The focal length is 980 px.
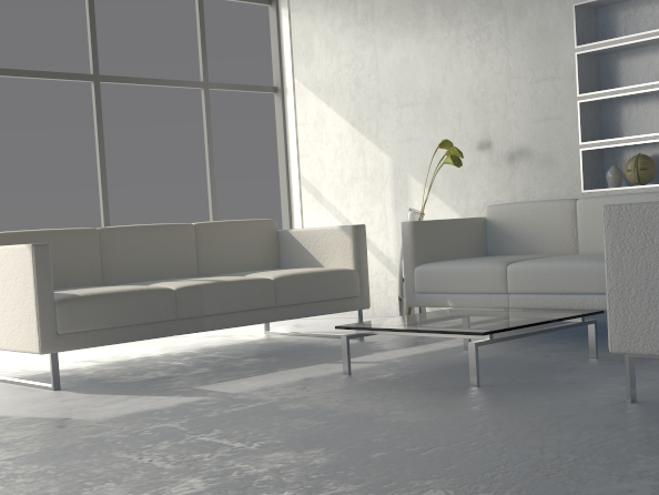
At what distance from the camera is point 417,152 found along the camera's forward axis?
6.08 m

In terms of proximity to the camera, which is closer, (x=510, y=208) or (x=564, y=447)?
(x=564, y=447)

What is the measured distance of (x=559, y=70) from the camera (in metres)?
5.33

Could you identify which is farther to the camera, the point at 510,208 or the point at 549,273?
the point at 510,208

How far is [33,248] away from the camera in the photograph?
383 cm

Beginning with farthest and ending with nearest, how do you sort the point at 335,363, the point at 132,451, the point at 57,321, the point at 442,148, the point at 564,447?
the point at 442,148
the point at 335,363
the point at 57,321
the point at 132,451
the point at 564,447

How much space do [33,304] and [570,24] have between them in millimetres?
3147

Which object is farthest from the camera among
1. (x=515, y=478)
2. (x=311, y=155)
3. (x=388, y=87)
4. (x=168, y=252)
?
(x=311, y=155)

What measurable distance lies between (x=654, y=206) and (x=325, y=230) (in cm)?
258

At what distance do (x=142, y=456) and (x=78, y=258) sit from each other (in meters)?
2.20

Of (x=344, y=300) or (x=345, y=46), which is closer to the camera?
(x=344, y=300)

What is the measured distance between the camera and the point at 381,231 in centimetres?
634

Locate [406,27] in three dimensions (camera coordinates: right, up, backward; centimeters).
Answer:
(47, 134, -609)

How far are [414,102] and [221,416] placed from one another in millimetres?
3406

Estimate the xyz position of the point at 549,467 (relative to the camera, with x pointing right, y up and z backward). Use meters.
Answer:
(0.50, -0.50, -2.24)

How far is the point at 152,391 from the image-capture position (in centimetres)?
372

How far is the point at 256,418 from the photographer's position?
3035 mm

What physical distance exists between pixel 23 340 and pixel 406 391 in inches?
62.8

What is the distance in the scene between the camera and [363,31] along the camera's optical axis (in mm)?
6353

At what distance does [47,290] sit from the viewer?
12.7ft

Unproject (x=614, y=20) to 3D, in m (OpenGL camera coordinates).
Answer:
(1.51, 1.20, -5.33)

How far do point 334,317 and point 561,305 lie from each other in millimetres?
2227

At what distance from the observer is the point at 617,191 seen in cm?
512
